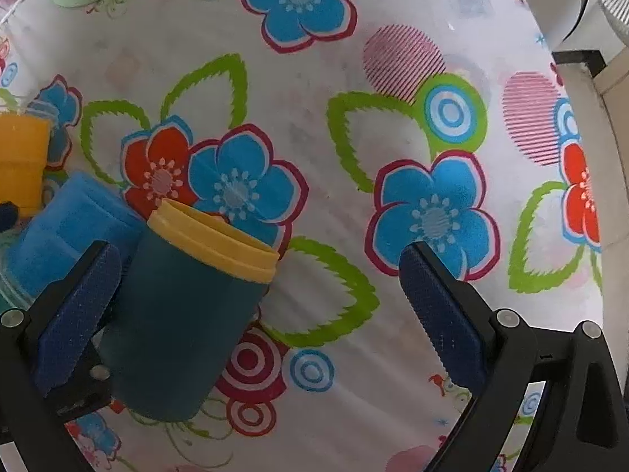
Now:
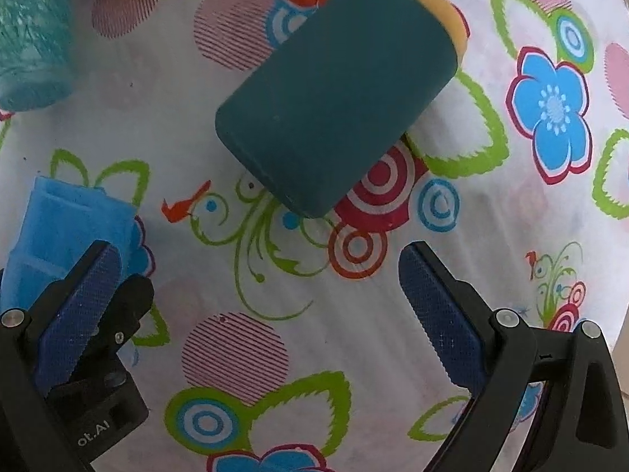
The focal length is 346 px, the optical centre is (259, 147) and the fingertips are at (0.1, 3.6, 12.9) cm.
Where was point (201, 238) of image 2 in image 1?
[140, 422]
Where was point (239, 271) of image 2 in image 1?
[173, 440]
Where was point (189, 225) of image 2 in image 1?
[129, 414]
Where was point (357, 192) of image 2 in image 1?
[235, 377]
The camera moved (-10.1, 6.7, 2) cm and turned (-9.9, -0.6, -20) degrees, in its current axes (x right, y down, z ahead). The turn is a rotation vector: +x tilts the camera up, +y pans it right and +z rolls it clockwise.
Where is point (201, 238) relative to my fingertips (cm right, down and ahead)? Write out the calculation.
Same point in image 1: (140, 422)
Lens distortion: too large to triangulate
Depth: about 17.4 cm
Right of the camera: about -3.0 cm
Down from the camera: about 4.8 cm
From the fingertips = (right, down, depth) - fingertips = (-3.0, 4.8, 17.4) - (0.1, 3.6, 12.9) = (-3.1, 1.2, 4.5) cm
Would closing now pinch that exact spot? no
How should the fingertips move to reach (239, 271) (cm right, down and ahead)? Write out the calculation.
Same point in image 1: (173, 440)
Lens distortion: too large to triangulate
Depth: about 16.8 cm
Right of the camera: about -1.0 cm
Down from the camera: about 6.3 cm
From the fingertips = (right, down, depth) - fingertips = (-1.0, 6.3, 16.8) - (0.1, 3.6, 12.9) = (-1.1, 2.7, 3.9) cm
Would closing now pinch that exact spot? no
